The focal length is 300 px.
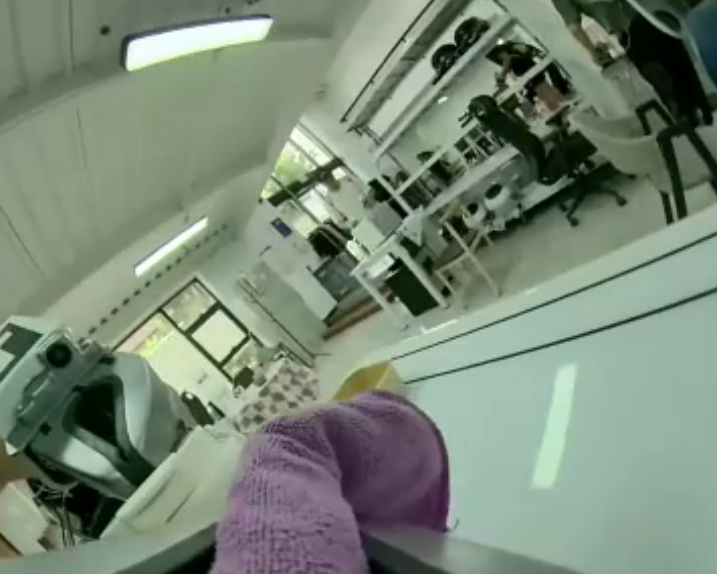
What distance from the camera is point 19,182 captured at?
1490 mm

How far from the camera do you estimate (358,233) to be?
10.960ft

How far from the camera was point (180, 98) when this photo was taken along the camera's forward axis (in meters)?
2.593

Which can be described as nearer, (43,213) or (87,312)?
(43,213)

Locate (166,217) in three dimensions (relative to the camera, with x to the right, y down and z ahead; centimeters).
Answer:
(-253.8, -107.2, 367.9)

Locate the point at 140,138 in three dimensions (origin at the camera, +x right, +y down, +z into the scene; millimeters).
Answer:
(-2030, -1608, 2492)

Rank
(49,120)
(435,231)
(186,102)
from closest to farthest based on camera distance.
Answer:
(49,120) → (186,102) → (435,231)

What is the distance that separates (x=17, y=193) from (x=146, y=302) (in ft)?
12.286

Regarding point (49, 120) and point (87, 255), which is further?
point (87, 255)

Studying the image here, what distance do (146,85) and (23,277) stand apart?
7.599ft

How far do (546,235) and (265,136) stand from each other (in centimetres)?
413.4

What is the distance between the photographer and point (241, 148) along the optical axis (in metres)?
4.399

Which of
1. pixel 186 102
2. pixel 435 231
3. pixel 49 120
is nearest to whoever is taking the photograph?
pixel 49 120

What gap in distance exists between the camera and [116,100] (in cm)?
192.7

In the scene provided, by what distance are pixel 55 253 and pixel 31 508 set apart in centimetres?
333.2

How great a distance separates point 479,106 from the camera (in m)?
2.630

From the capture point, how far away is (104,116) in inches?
75.67

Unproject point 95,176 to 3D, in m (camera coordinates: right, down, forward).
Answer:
(-2.429, -1.235, 2.282)

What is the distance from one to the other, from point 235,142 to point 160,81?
1.932 meters

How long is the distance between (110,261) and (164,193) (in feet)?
3.845

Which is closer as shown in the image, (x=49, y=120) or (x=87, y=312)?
(x=49, y=120)

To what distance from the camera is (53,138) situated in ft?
5.217

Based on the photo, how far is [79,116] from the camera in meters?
1.701
